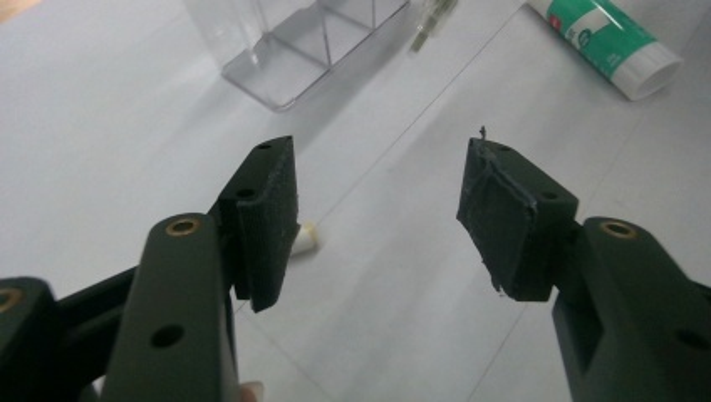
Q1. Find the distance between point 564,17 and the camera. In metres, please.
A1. 0.204 metres, roughly.

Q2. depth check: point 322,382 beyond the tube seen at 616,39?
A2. no

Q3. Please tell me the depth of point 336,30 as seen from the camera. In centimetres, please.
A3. About 23.3 centimetres.

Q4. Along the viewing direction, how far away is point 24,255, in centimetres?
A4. Its depth is about 17.6 centimetres.

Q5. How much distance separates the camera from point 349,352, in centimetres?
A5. 14.4 centimetres or so.

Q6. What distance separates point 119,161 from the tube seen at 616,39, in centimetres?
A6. Just about 26.9 centimetres.

